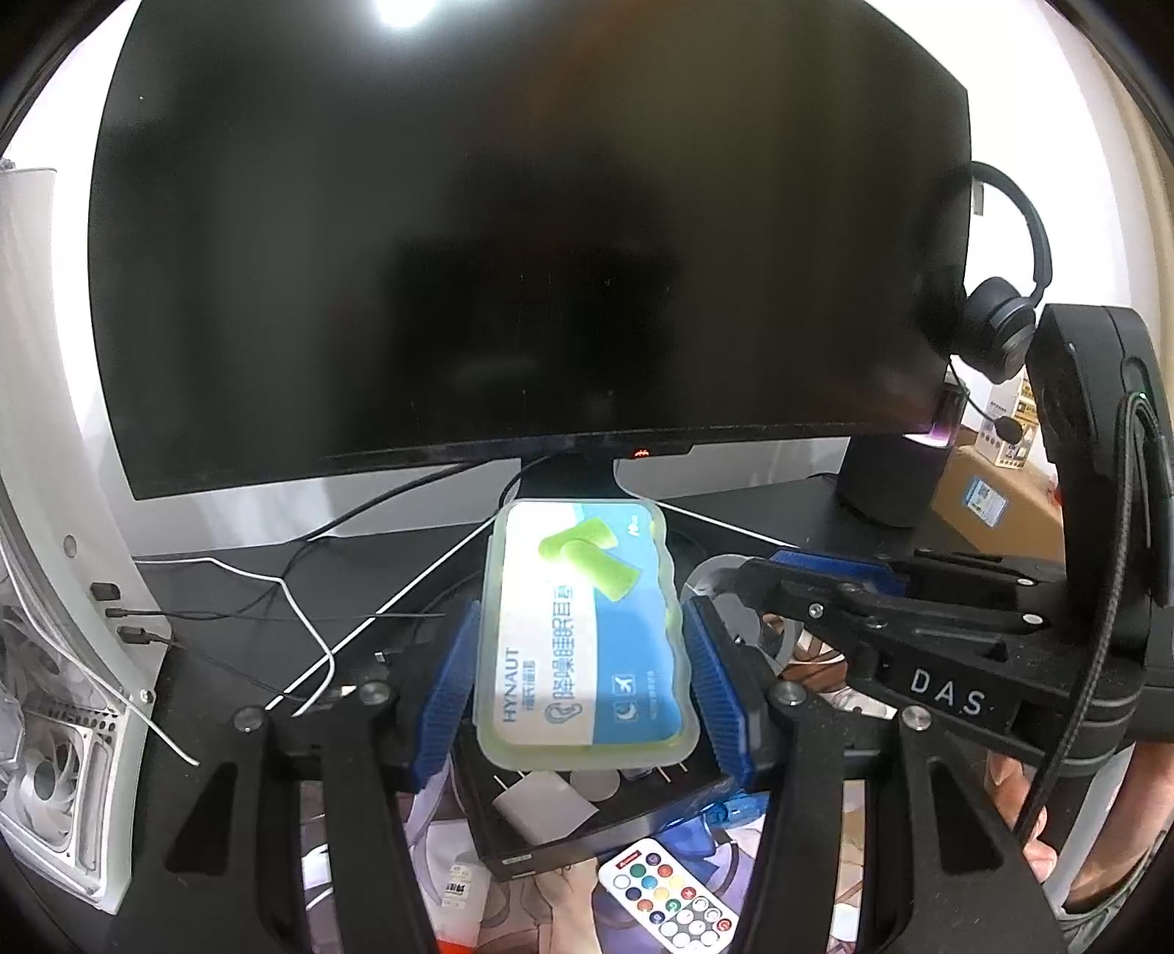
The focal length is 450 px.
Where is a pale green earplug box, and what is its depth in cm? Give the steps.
Location: (573, 587)
Endpoints: (480, 634), (679, 622)
Size in the image = sqrt((679 - 480)^2 + (634 - 622)^2) = 199 px
Physical size ≈ 5.1 cm
Depth = focal length * physical size / size in the image = 450 * 5.1 / 199 = 11.5 cm
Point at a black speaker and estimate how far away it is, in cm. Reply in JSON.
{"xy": [891, 478], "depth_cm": 44.8}
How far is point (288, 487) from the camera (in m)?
0.52
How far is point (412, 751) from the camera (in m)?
0.06
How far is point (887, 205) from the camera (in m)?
0.21
